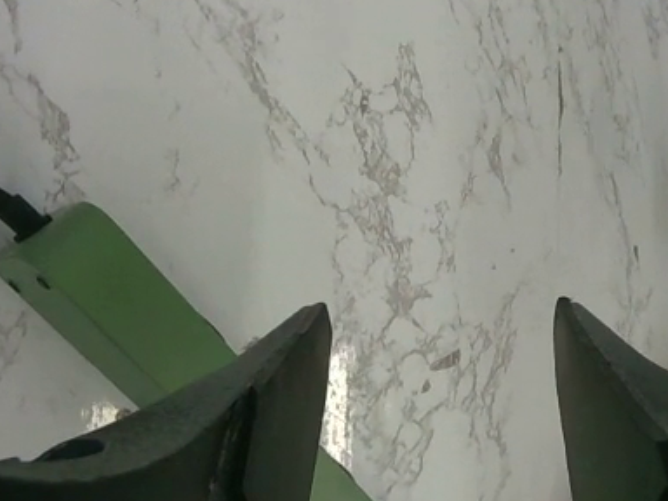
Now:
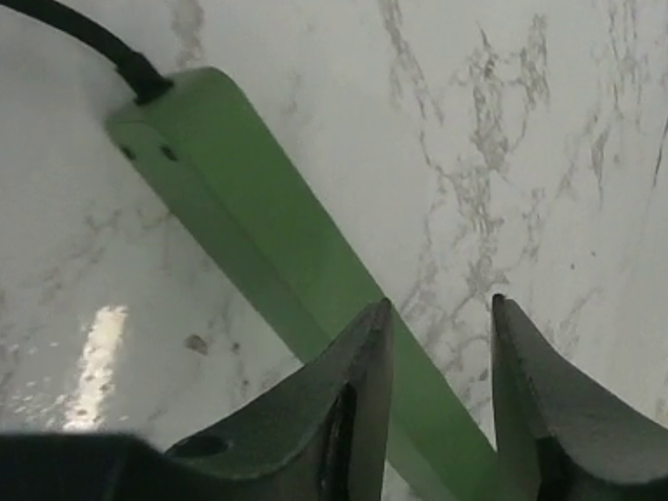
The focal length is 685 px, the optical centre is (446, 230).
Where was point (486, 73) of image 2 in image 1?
[362, 109]
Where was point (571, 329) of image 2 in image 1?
[506, 325]
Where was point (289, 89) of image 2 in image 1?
[168, 166]
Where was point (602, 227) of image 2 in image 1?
[516, 223]
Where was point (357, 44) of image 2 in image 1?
[226, 111]
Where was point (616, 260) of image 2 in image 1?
[538, 251]
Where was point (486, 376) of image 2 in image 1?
[429, 388]
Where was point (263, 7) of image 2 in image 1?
[126, 99]
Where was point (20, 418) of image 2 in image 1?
out of view
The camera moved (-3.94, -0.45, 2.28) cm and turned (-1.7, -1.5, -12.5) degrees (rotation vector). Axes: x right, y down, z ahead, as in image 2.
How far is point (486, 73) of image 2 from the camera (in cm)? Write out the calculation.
In image 1: (362, 109)
Lens distortion: small
Without the rotation = (362, 109) rotated by (1.7, 1.5, 12.5) degrees = (410, 75)
Parallax in x = 410 - 486 = -76 px
Pixels from centre = 410 - 446 = -36 px
Depth = (focal length * move right - pixels from centre * move ahead) / parallax = (685 * (-3.94) - (-36) * 2.28) / (-76) = (-2698.9 - (-82.08)) / (-76) = -2616.82 / (-76) = 34.4 cm
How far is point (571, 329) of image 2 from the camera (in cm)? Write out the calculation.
In image 1: (506, 325)
Lens distortion: small
Without the rotation = (506, 325) rotated by (1.7, 1.5, 12.5) degrees = (504, 317)
Parallax in x = 504 - 571 = -67 px
Pixels from centre = 504 - 446 = 58 px
Depth = (focal length * move right - pixels from centre * move ahead) / parallax = (685 * (-3.94) - 58 * 2.28) / (-67) = (-2698.9 - 132.24) / (-67) = -2831.14 / (-67) = 42.3 cm
